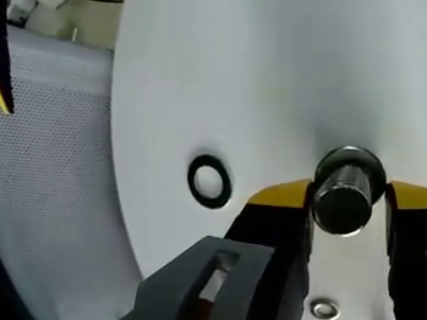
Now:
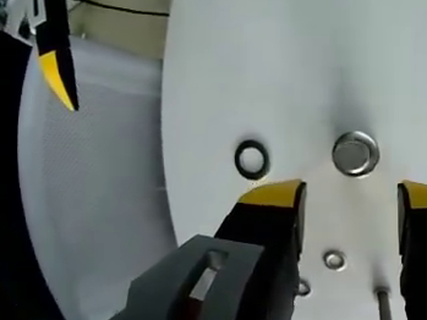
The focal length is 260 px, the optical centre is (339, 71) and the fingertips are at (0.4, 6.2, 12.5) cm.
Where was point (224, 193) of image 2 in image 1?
[181, 221]
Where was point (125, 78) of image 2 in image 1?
[72, 75]
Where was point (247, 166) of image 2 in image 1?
[204, 190]
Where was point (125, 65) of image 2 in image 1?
[71, 58]
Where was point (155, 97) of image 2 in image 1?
[106, 95]
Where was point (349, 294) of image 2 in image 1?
out of view
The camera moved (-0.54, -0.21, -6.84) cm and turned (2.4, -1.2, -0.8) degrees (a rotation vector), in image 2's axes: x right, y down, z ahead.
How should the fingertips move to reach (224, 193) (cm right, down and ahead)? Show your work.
Match in image 1: (181, 221)
Lens distortion: too large to triangulate
Depth ≈ 20.4 cm
Right of the camera ≈ -10.6 cm
Down from the camera ≈ 11.3 cm
From the fingertips = (right, down, depth) - fingertips = (-10.6, 11.3, 20.4) - (0.4, 6.2, 12.5) = (-11.0, 5.1, 7.9) cm
Between the fingers? no
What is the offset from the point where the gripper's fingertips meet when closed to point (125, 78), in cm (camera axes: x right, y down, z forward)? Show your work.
Match in image 1: (72, 75)
Lens distortion: too large to triangulate
Depth ≈ 21.5 cm
Right of the camera ≈ -23.7 cm
Down from the camera ≈ 0.8 cm
From the fingertips = (right, down, depth) - fingertips = (-23.7, 0.8, 21.5) - (0.4, 6.2, 12.5) = (-24.1, -5.4, 9.0) cm
Between the fingers? no
